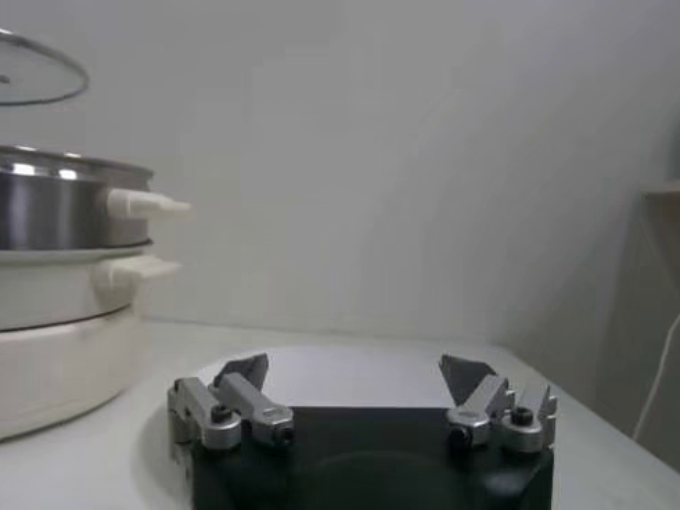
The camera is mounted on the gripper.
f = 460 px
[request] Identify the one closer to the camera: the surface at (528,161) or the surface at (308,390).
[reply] surface at (308,390)
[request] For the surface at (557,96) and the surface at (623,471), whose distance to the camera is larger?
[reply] surface at (557,96)
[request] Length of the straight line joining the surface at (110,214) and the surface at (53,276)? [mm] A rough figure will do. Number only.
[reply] 68
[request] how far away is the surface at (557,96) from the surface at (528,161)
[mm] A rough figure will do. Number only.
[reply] 110
